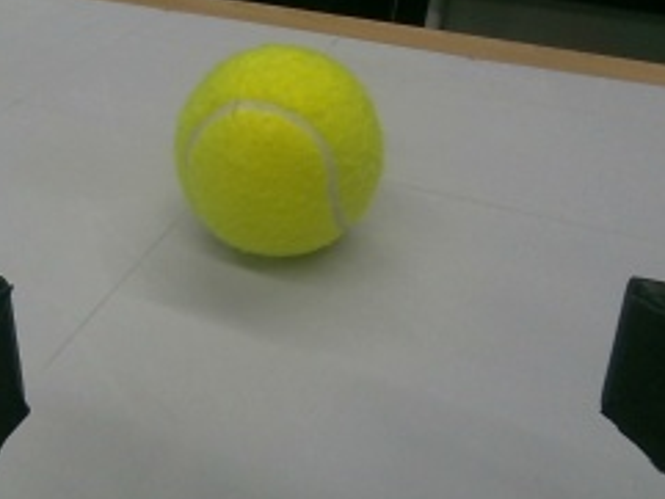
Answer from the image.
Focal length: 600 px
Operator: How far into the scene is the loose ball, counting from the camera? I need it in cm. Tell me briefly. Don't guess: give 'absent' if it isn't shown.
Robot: The camera is 16.7 centimetres from the loose ball.
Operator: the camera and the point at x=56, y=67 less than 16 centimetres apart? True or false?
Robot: false
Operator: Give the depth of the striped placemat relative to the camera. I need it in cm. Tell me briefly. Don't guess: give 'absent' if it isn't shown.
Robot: absent
